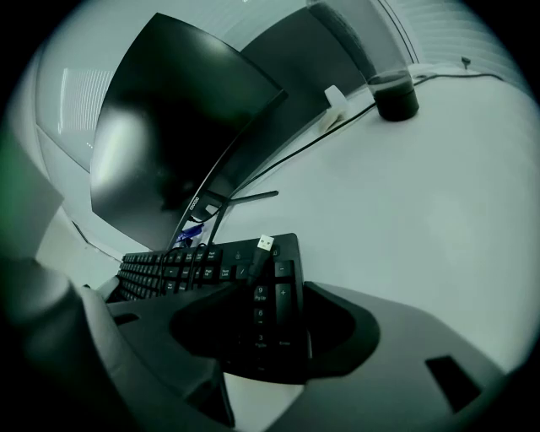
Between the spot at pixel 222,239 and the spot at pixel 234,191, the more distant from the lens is the spot at pixel 234,191.
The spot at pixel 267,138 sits 30.2 cm from the camera.
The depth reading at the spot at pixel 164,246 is 36.0 cm.
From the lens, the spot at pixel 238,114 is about 18.9 cm away.
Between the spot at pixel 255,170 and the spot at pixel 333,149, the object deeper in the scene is the spot at pixel 255,170.
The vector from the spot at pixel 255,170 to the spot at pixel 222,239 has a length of 22.5 cm.
